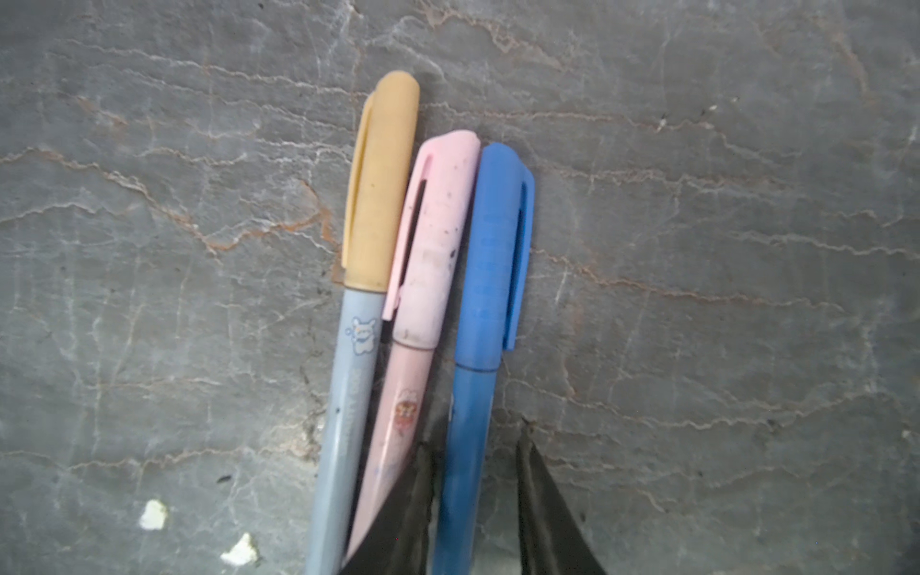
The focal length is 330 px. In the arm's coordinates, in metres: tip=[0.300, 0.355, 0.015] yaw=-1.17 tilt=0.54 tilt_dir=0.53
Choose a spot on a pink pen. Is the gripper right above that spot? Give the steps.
Pink pen: at (448, 154)
Where the gripper would land: (468, 462)
Error right in the image ≈ -0.004 m
Error up in the image ≈ 0.081 m
Image right, in the arm's axes = (cos(yaw), sin(yaw)) = (cos(-1.17), sin(-1.17)) = (0.390, -0.921)
Image up, in the arm's axes = (-sin(yaw), cos(yaw)) = (0.921, 0.390)
Move = error right × image right + error up × image up = -0.004 × (0.390, -0.921) + 0.081 × (0.921, 0.390) = (0.073, 0.035) m
Target = tip + move = (0.300, 0.355) + (0.073, 0.035) = (0.373, 0.390) m
Distance to move = √(0.073² + 0.035²) = 0.081 m
Lined up (within 0.02 m)? 0.081 ≥ 0.02, so no
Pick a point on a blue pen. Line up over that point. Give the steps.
Blue pen: at (503, 204)
Where the gripper would land: (468, 462)
Error right in the image ≈ 0.011 m
Error up in the image ≈ 0.067 m
Image right, in the arm's axes = (cos(yaw), sin(yaw)) = (cos(-1.17), sin(-1.17)) = (0.390, -0.921)
Image up, in the arm's axes = (-sin(yaw), cos(yaw)) = (0.921, 0.390)
Move = error right × image right + error up × image up = 0.011 × (0.390, -0.921) + 0.067 × (0.921, 0.390) = (0.066, 0.016) m
Target = tip + move = (0.300, 0.355) + (0.066, 0.016) = (0.366, 0.371) m
Distance to move = √(0.066² + 0.016²) = 0.068 m
Lined up before the move (within 0.02 m)? 0.068 ≥ 0.02, so no
